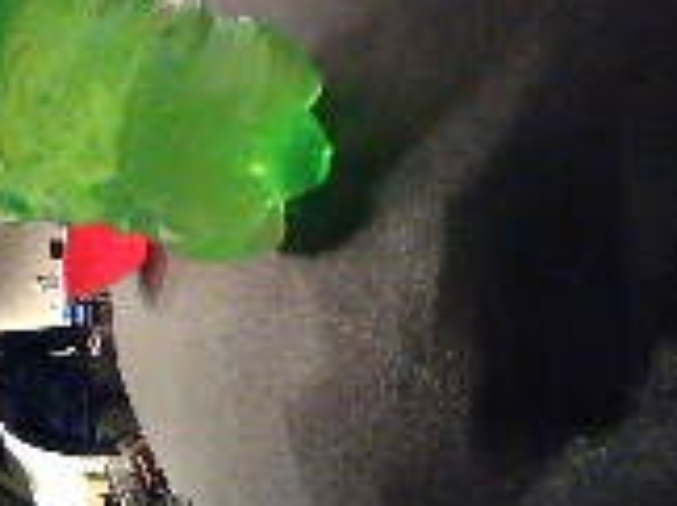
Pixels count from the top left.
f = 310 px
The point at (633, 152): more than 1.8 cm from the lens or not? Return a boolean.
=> True
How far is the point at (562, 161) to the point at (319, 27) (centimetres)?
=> About 12.5 cm
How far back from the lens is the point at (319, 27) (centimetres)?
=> About 12.4 cm
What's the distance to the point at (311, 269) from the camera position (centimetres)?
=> About 10.7 cm
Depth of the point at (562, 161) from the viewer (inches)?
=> About 2.1 in
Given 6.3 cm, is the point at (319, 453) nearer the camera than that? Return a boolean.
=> False
